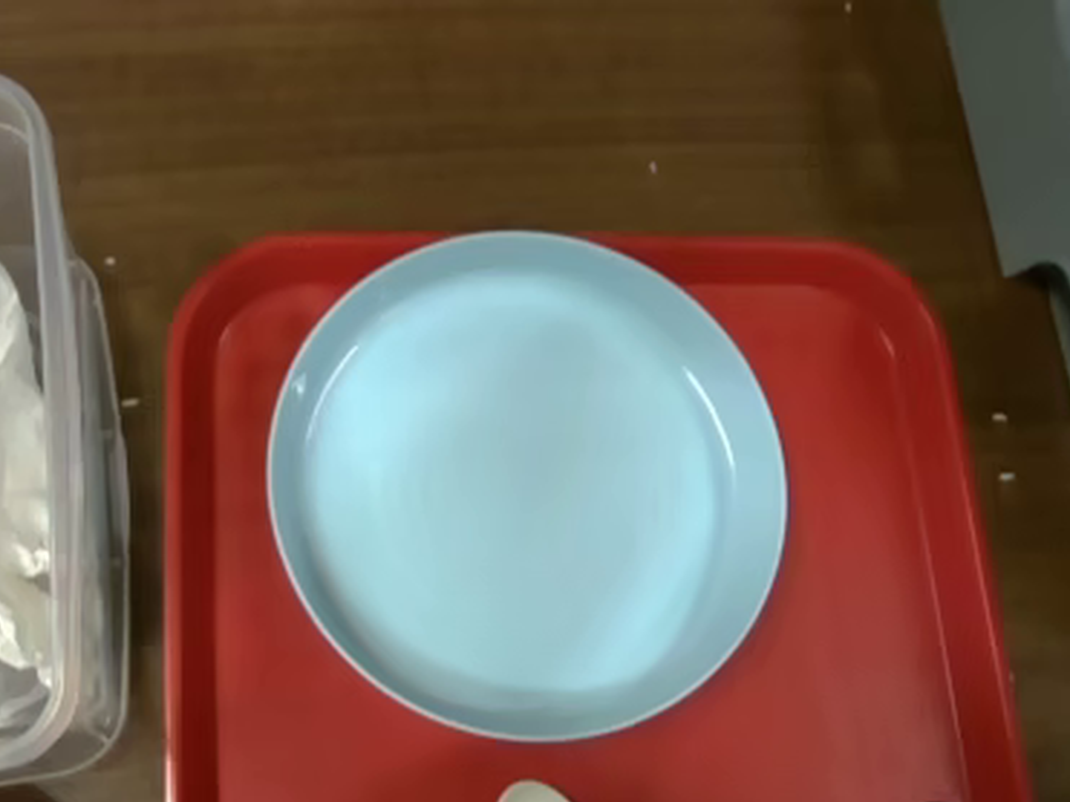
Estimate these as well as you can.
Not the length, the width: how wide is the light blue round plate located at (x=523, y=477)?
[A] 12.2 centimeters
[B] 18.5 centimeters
B
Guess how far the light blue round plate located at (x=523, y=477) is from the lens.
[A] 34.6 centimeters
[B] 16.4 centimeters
A
